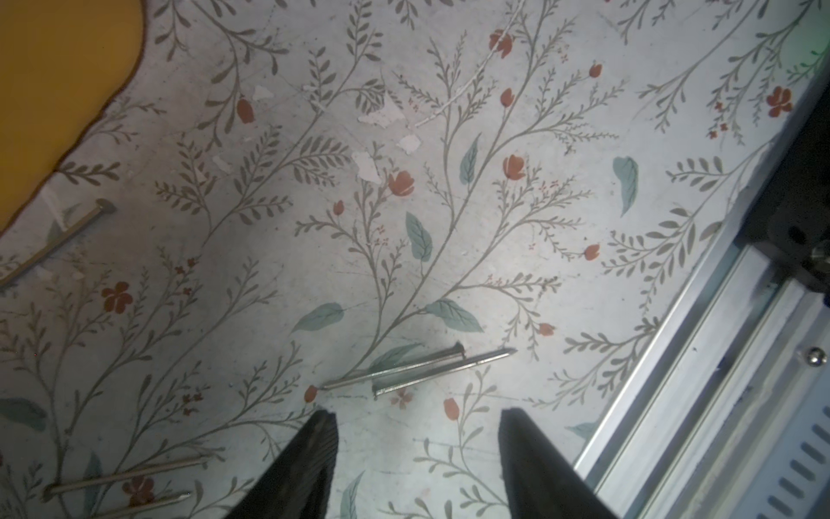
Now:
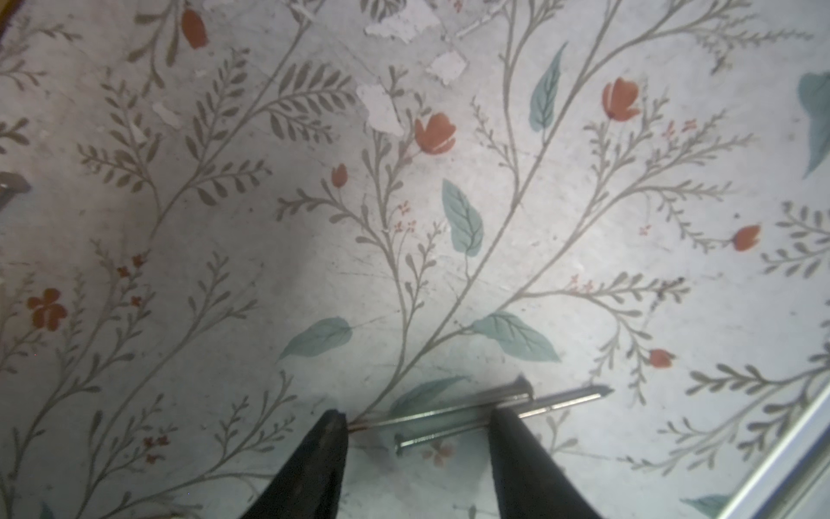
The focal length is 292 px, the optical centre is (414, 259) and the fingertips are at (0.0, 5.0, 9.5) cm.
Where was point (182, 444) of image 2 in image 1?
[212, 399]
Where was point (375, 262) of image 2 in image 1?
[361, 264]
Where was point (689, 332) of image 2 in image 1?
[562, 311]
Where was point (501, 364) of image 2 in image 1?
[444, 334]
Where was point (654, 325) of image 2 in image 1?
[541, 307]
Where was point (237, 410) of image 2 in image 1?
[257, 371]
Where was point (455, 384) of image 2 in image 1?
[414, 348]
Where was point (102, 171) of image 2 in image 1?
[171, 199]
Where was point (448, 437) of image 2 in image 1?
[409, 387]
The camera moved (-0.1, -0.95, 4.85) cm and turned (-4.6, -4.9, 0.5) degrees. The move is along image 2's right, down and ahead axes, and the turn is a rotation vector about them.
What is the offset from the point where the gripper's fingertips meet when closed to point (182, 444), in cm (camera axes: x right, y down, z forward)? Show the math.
Same point in image 1: (212, 399)
Lens distortion: small
With the camera's turn undone = (212, 399) rotated by (4.6, 4.9, -0.5) degrees = (254, 366)
Parallax in y = 366 - 444 = -78 px
Pixels from centre = 366 - 259 = 107 px
Depth = (focal length · move down - pixels from centre · move ahead) / parallax = (292 · (-0.95) - 107 · 4.85) / (-78) = (-277.4 - 518.95) / (-78) = -796.35 / (-78) = 10.2 cm
Right of the camera ≈ -8.2 cm
Down from the camera ≈ 6.1 cm
Offset = (right, down, depth) - fingertips = (-8.2, 6.1, 10.2) - (0.0, 5.0, 9.5) = (-8.2, 1.1, 0.7) cm
Would the fingertips close on that exact spot? no
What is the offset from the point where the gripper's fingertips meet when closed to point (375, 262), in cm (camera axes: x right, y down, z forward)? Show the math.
Same point in image 1: (361, 264)
Lens distortion: small
With the camera's turn undone = (361, 264) rotated by (4.6, 4.9, -0.5) degrees = (386, 241)
Parallax in y = 241 - 262 = -21 px
Pixels from centre = 241 - 259 = -18 px
Depth = (focal length · move down - pixels from centre · move ahead) / parallax = (292 · (-0.95) - (-18) · 4.85) / (-21) = (-277.4 - (-87.3)) / (-21) = -190.1 / (-21) = 9.1 cm
Right of the camera = (x - centre x) · depth / focal length = (375 - 414) · 9.1 / 292 = -1.2 cm
Down from the camera = (y - centre y) · depth / focal length = (262 - 259) · 9.1 / 292 = 0.1 cm
Offset = (right, down, depth) - fingertips = (-1.2, 0.1, 9.1) - (0.0, 5.0, 9.5) = (-1.2, -4.9, -0.4) cm
Would the fingertips close on that exact spot? no
